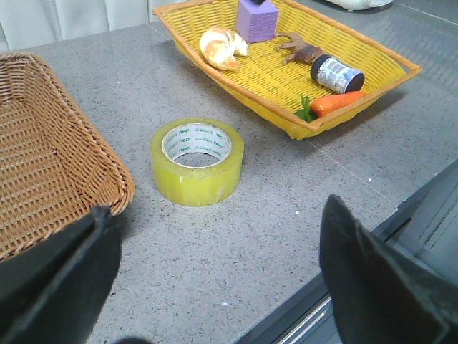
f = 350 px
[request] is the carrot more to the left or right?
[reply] right
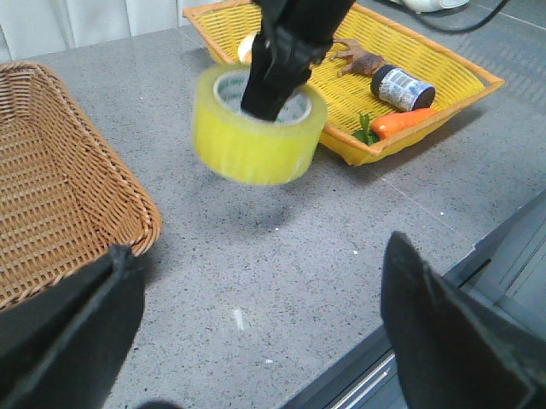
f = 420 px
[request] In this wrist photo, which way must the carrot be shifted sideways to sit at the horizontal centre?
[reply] left
